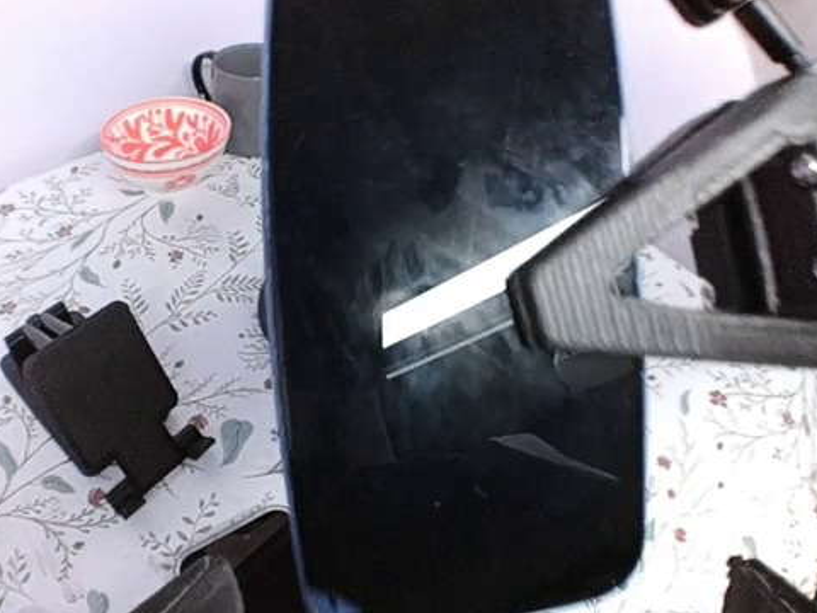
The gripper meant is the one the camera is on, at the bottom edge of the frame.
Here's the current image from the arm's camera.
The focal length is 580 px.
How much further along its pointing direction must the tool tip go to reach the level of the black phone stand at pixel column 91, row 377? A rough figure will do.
approx. 146 millimeters

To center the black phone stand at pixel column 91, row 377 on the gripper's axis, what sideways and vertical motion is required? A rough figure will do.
left: 197 millimeters, then down: 53 millimeters

